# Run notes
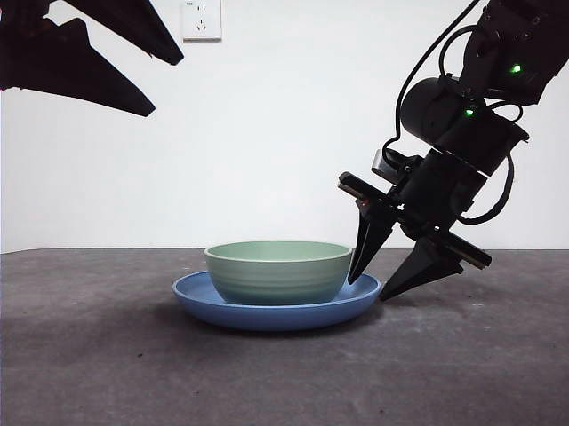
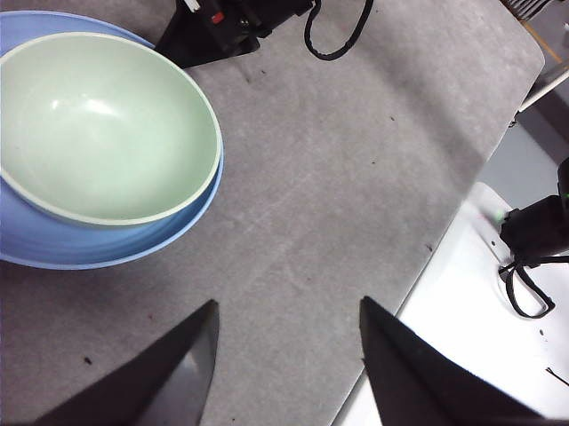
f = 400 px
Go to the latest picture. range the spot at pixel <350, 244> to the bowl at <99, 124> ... 22.8 cm.
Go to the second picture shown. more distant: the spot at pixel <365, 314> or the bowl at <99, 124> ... The bowl at <99, 124>.
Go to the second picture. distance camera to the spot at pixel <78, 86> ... 27.7 cm.
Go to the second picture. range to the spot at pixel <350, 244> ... 37.1 cm.
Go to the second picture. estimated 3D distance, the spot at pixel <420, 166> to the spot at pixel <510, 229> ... 12.8 cm.
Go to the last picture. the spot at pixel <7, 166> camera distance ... 23.6 cm.
